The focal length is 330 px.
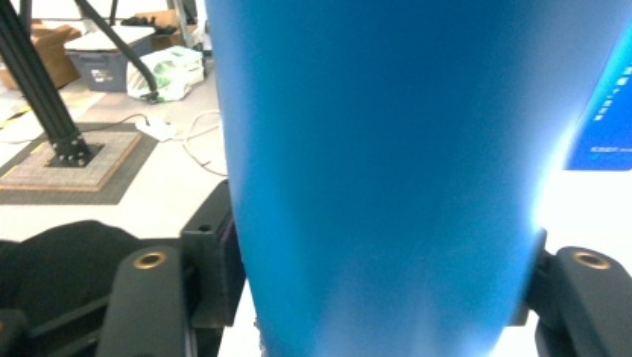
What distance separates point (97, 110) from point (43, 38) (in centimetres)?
87.5

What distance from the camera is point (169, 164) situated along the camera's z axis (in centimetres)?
184.2

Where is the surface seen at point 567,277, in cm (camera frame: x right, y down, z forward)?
(4.8, 1.9, 6.3)

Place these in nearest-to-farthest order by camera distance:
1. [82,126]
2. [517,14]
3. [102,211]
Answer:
[517,14] < [102,211] < [82,126]

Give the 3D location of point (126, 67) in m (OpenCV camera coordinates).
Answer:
(-1.548, -0.909, 2.684)

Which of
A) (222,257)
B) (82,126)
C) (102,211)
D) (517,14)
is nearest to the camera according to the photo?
(517,14)

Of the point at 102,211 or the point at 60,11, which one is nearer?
the point at 102,211

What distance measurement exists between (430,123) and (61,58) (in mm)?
3752

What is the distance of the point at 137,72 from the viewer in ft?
8.863

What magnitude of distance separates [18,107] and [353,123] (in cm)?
352.3

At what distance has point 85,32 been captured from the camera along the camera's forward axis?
10.170 ft

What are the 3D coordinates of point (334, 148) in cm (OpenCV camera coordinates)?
(0.2, -0.4, 4.2)

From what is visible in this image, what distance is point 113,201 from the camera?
161.3cm

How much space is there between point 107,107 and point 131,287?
304.2 centimetres

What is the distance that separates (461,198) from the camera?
44mm

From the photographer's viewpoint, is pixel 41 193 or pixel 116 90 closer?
pixel 41 193

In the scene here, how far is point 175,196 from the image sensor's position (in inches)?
63.50

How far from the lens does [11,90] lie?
112.80 inches

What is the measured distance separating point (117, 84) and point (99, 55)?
0.817ft

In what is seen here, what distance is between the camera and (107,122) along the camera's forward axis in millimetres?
2347

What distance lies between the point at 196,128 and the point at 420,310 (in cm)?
231.2

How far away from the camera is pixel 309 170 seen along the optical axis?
0.044 m

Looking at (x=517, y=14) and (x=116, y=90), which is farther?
(x=116, y=90)
